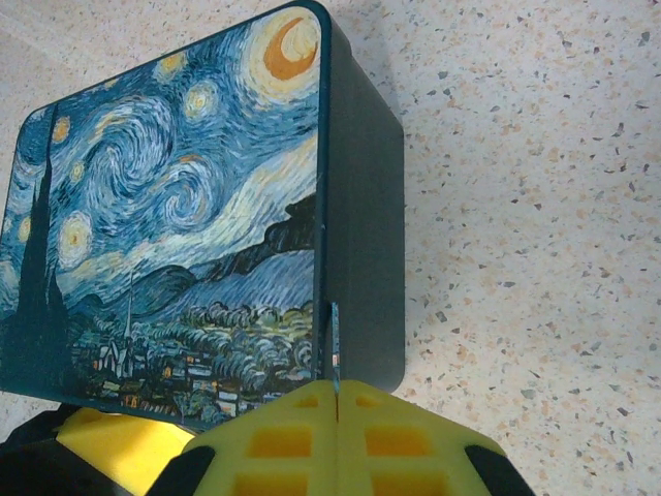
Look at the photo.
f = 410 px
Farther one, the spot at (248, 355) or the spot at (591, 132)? the spot at (591, 132)
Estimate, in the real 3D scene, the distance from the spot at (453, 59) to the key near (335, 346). 14.1 cm
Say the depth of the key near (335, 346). 10.6 cm
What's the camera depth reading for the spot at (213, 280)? 12.3 cm
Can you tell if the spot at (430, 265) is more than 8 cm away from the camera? yes
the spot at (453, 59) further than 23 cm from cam no
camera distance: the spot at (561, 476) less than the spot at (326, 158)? no
